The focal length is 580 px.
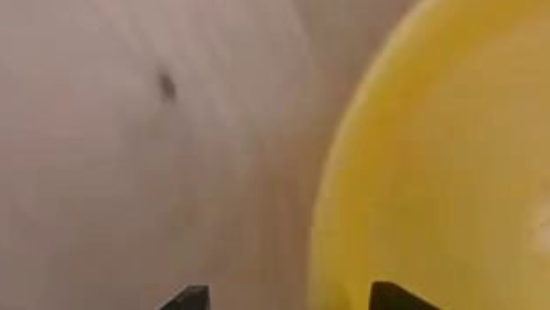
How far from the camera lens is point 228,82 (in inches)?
5.18

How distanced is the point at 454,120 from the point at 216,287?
63mm

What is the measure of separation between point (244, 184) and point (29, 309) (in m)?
0.06

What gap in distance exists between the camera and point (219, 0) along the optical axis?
133 mm

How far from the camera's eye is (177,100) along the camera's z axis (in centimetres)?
12.9

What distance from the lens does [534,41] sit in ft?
0.42

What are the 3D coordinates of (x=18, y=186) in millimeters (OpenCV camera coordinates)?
(-56, 7, 121)

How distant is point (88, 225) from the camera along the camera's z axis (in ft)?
0.40

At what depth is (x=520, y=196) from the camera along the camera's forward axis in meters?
0.13

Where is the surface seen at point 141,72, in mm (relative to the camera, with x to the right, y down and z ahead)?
(-30, -18, 128)

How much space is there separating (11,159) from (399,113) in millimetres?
83

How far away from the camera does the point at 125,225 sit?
0.408 ft

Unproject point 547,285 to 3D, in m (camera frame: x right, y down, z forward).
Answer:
(0.060, 0.029, 0.130)

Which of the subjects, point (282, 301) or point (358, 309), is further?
point (282, 301)

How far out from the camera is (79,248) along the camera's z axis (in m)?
0.12

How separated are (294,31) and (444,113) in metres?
0.04

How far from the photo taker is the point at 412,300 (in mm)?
97

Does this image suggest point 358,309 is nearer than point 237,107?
Yes
